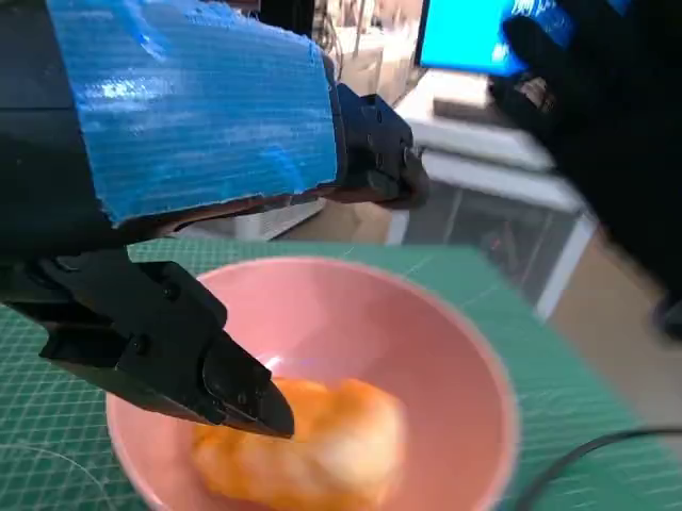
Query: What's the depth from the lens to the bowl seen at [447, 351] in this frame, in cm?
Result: about 27.4 cm
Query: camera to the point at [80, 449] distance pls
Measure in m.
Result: about 0.252 m
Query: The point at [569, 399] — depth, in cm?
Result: about 35.9 cm
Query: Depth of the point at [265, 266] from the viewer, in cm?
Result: about 29.6 cm
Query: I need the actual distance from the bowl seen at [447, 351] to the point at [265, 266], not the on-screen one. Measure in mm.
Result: about 136 mm
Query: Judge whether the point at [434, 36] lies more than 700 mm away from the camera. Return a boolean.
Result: true
